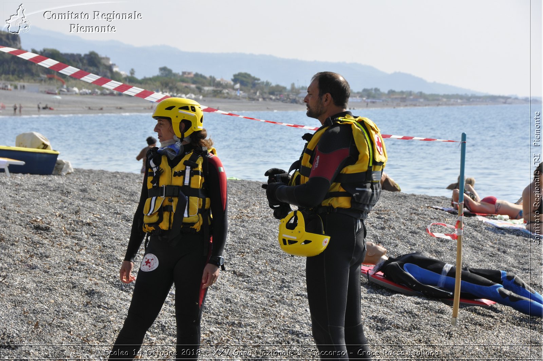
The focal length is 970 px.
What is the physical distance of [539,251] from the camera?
15344mm

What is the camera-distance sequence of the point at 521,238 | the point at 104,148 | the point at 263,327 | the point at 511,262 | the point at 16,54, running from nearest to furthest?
the point at 263,327
the point at 16,54
the point at 511,262
the point at 521,238
the point at 104,148

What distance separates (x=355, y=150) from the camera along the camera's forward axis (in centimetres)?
566

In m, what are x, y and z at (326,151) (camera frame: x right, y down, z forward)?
(0.31, -0.16, 5.48)

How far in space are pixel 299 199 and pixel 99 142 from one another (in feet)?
201

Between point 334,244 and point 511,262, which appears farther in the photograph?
point 511,262

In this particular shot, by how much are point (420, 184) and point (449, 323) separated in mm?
29183

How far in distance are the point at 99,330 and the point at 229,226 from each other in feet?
21.3

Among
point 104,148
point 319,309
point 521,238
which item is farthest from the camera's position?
point 104,148

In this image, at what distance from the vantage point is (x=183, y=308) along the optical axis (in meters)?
6.01

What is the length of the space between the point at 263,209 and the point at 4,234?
630 cm

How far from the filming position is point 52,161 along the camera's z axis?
2181cm

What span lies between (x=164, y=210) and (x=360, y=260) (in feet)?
4.13

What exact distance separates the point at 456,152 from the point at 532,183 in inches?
1947

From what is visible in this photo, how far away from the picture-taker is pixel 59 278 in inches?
388

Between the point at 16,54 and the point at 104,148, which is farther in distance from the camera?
the point at 104,148

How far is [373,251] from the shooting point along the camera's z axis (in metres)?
11.8

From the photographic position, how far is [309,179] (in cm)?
553

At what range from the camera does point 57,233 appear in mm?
12437

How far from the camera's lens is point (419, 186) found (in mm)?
37344

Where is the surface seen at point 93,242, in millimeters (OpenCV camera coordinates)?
(-2238, 784, 12148)

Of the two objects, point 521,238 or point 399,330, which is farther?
point 521,238

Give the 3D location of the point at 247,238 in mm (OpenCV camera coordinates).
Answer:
(-343, 815, 13680)
